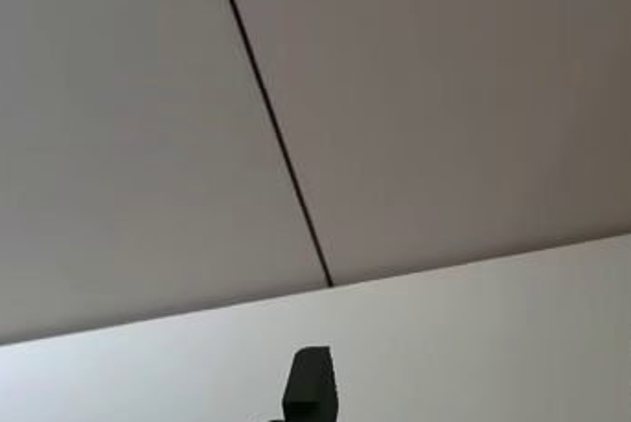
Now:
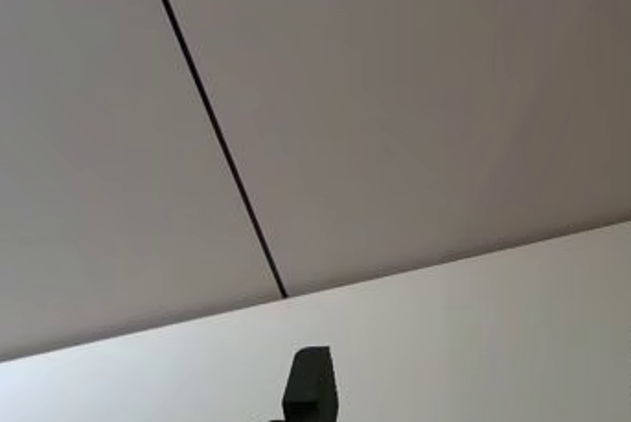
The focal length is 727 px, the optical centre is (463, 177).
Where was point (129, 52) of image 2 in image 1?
[188, 38]
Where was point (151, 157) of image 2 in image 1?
[206, 143]
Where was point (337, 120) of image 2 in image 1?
[390, 112]
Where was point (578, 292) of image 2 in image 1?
[628, 294]
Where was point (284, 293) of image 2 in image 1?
[330, 282]
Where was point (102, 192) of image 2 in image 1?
[156, 175]
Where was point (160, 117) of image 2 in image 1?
[216, 103]
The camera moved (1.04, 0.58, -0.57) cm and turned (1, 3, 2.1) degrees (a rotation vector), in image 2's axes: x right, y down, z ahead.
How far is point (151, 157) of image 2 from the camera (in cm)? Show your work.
Match in image 1: (206, 143)
Lens distortion: small
With the camera's turn undone = (206, 143) rotated by (-1, -3, -2.1) degrees = (162, 165)
Parallax in x = 162 - 151 = 11 px
Pixels from centre = 162 - 463 = -301 px
Depth = (focal length * move right - pixels from centre * move ahead) / parallax = (727 * 1.04 - (-301) * (-0.57)) / 11 = (756.08 - 171.57) / 11 = 584.51 / 11 = 53.1 cm
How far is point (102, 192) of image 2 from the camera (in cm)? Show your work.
Match in image 1: (156, 175)
Lens distortion: small
With the camera's turn undone = (156, 175) rotated by (-1, -3, -2.1) degrees = (110, 200)
Parallax in x = 110 - 102 = 8 px, too small to triangulate
Estimated depth ~ 53.9 cm
